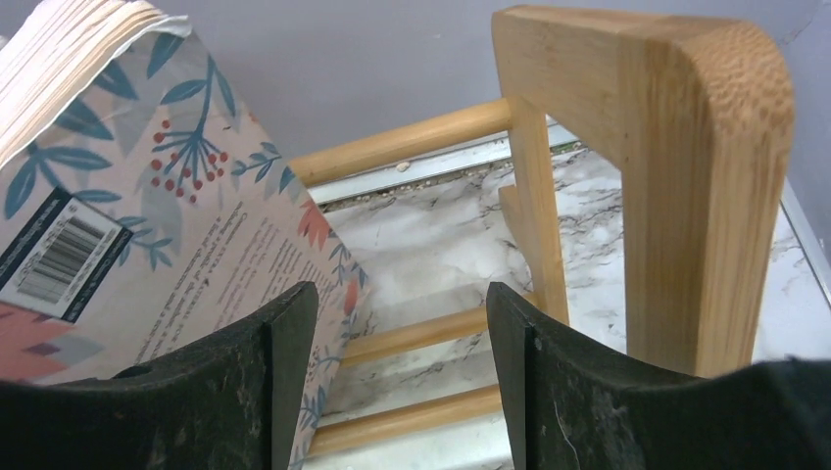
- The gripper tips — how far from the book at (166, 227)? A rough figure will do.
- Something like 7cm.
